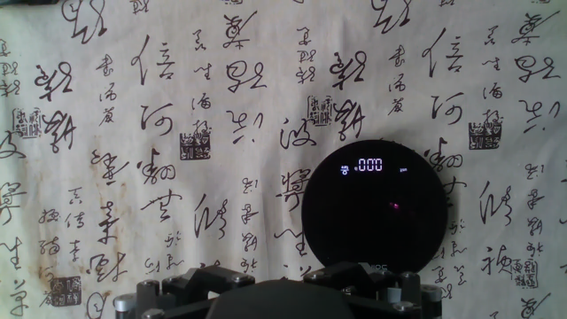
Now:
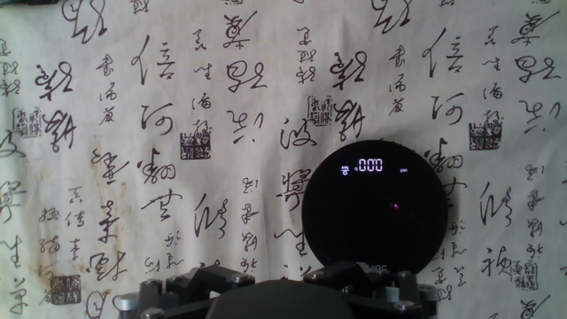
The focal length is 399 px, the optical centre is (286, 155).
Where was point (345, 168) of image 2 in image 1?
moved
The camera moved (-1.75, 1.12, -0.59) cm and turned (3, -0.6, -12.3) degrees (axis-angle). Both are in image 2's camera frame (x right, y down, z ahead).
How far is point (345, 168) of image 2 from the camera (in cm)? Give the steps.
Same point in image 1: it moved, so can't triangulate
Estimated depth ≈ 41.0 cm
